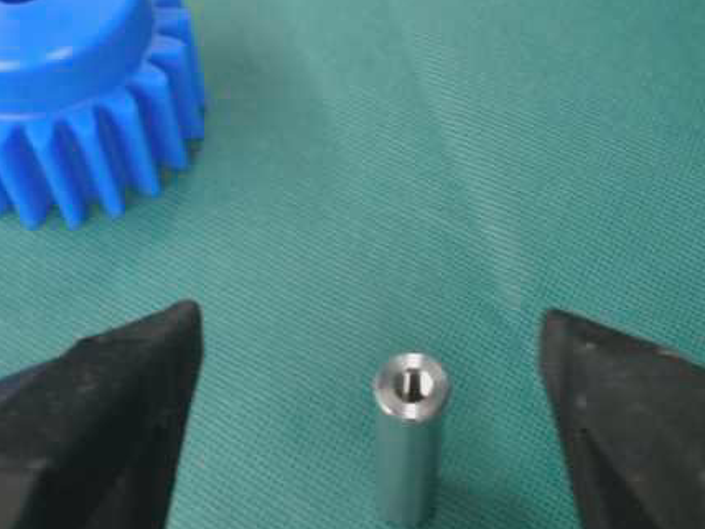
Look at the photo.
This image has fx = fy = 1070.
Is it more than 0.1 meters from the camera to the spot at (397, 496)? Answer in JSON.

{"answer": true}

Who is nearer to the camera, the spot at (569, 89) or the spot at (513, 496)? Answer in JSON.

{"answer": "spot at (513, 496)"}

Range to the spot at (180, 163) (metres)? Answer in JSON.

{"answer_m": 0.248}

